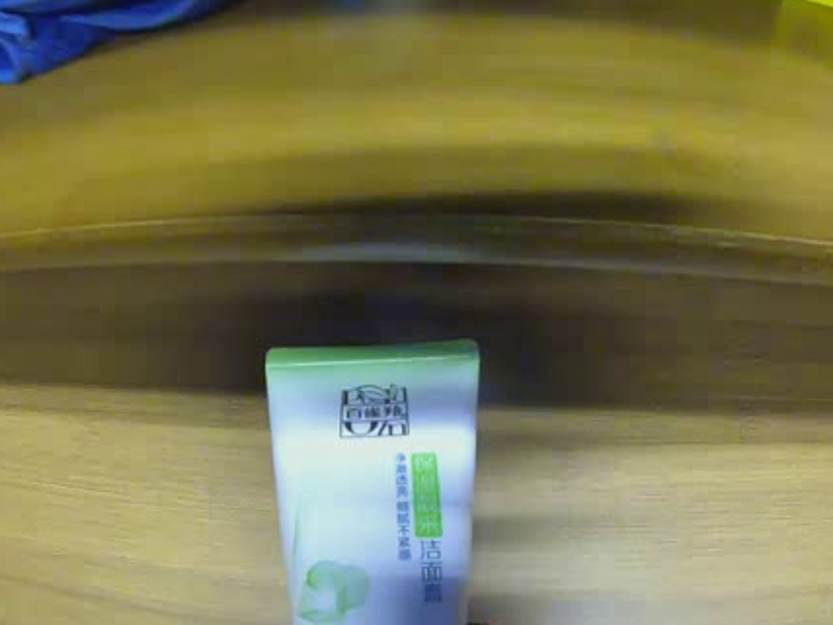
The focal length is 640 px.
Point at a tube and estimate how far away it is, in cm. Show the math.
Location: (375, 584)
Endpoints: (293, 610), (467, 605)
Span in the image = sqrt((467 - 293)^2 + (610 - 605)^2) = 174 px
Real span ≈ 3.3 cm
Depth = focal length * real span / span in the image = 640 * 3.3 / 174 = 12.1 cm
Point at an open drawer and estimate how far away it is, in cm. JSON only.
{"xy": [51, 565], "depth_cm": 22.3}
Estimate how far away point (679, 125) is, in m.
0.129
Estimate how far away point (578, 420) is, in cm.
23.2
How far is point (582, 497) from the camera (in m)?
0.217
